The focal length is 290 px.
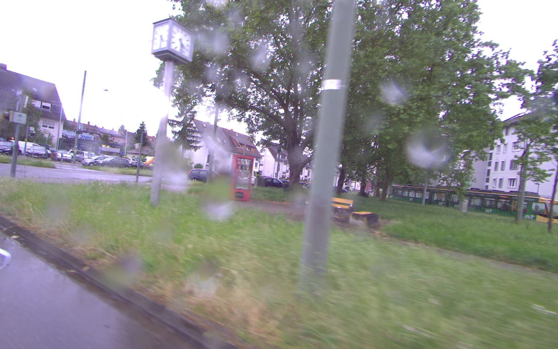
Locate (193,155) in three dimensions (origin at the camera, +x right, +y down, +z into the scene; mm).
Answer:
(-19166, -5665, 63398)

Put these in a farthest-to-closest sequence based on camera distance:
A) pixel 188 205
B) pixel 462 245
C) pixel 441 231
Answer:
pixel 441 231 > pixel 462 245 > pixel 188 205

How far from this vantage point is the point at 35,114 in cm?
4830

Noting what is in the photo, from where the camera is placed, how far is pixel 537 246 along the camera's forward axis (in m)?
10.0

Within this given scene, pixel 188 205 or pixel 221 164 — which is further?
pixel 221 164

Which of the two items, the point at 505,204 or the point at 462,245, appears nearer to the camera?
the point at 462,245

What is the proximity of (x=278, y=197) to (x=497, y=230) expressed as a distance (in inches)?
426

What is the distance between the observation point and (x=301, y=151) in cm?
2215

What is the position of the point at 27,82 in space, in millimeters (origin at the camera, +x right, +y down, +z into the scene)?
(-46435, -17679, 52655)

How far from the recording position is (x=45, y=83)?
183ft

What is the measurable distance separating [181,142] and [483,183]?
54023mm

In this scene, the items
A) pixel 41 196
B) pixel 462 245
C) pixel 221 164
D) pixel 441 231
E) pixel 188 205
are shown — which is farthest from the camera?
pixel 221 164

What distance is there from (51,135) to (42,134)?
3684 millimetres

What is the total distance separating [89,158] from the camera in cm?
3998

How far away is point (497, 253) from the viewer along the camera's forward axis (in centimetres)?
794

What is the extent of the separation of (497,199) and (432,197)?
10.6m

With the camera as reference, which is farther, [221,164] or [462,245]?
[221,164]

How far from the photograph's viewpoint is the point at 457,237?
33.0 ft

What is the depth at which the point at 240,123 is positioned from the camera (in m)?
23.2

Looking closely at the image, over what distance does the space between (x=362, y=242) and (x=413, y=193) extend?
47632 mm

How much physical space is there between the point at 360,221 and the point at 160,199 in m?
7.02

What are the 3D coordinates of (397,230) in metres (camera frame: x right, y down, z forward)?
(3.99, 1.58, 9.74)

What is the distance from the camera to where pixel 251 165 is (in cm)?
1443
